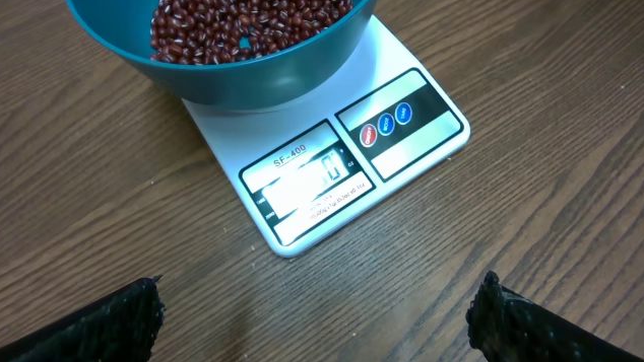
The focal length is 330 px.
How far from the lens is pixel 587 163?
0.22 meters

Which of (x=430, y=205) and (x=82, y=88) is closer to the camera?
(x=430, y=205)

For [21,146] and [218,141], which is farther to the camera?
[21,146]

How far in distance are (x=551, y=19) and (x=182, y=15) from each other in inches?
11.05

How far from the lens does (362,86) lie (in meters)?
0.22

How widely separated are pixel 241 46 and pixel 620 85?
27.2 centimetres

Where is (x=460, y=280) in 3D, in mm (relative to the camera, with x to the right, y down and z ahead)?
(83, 59, 196)

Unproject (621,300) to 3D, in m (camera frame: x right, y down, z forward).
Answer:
(0.172, 0.069, 0.188)

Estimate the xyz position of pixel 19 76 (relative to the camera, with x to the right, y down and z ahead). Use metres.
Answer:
(-0.249, -0.086, 0.270)

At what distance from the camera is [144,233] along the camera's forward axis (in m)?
0.22

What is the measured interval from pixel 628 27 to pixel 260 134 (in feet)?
0.97

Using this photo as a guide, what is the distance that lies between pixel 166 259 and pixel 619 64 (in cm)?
35.2

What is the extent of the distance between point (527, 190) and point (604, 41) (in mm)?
148

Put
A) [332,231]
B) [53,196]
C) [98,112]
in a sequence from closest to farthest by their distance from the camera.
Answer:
[332,231] < [53,196] < [98,112]

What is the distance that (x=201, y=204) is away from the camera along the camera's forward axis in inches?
8.72

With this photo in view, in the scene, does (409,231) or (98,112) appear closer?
(409,231)

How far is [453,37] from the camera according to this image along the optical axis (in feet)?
0.86

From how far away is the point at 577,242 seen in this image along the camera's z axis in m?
0.20

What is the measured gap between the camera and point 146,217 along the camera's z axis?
0.22 metres

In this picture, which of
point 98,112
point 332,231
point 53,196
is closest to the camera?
point 332,231

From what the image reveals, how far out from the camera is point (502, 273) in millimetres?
196

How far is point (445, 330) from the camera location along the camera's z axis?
0.614 feet
